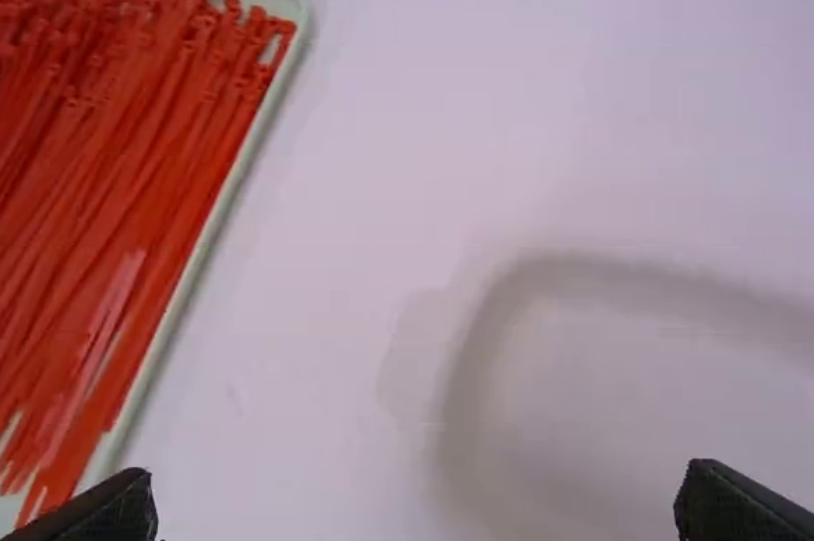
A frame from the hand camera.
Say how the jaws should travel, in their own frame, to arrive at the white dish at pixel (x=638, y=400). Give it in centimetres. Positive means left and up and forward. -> [-10.1, -8.1, 13.5]
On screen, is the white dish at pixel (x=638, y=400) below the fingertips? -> no
